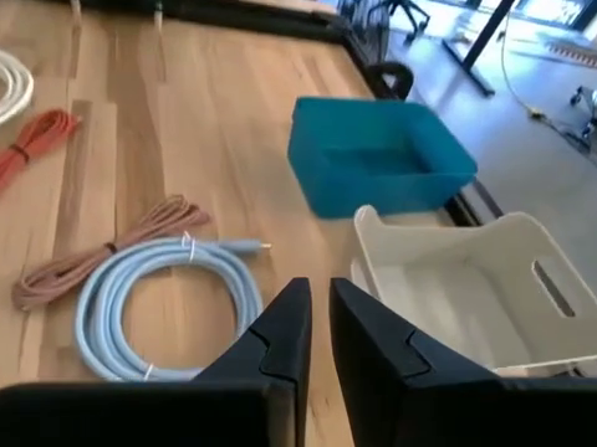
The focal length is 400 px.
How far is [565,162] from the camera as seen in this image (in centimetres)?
265.6

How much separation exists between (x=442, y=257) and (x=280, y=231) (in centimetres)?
16.2

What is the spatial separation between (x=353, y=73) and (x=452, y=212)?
0.300 metres

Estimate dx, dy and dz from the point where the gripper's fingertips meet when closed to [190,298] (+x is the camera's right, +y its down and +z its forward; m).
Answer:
(-0.091, 0.040, 0.203)

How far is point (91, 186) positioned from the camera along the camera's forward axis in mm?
353

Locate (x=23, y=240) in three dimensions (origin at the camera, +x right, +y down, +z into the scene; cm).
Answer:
(-21.2, 1.3, 30.1)

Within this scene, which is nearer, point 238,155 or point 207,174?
point 207,174

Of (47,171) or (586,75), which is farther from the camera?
(586,75)

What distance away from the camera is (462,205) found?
18.35 inches

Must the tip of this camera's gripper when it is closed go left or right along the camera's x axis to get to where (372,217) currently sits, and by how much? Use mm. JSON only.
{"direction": "right", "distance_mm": 53}

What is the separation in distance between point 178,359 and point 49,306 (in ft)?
0.324

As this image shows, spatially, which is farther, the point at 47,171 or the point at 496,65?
the point at 496,65

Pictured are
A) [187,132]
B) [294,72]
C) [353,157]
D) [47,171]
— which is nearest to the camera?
[47,171]

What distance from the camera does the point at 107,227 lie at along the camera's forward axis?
330 millimetres

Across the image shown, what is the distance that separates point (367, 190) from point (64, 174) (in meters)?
0.278

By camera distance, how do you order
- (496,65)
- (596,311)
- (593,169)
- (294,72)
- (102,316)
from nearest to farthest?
(102,316) → (596,311) → (294,72) → (593,169) → (496,65)

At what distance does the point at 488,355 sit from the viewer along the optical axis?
35.2cm

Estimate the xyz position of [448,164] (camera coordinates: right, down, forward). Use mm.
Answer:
(174, -68, 471)

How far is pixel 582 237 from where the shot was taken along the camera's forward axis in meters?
2.126

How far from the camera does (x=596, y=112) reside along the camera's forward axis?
3041 mm

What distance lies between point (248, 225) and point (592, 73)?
15.491ft

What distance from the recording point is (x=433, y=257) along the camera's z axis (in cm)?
39.7

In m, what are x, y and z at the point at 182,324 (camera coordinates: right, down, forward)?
(-0.086, 0.075, 0.296)

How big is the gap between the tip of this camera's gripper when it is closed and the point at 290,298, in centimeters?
2.1

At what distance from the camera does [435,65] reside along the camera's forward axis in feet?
10.320

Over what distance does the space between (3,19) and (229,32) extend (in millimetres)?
294

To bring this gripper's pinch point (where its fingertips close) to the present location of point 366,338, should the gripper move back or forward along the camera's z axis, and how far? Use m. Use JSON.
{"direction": "back", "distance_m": 0.037}
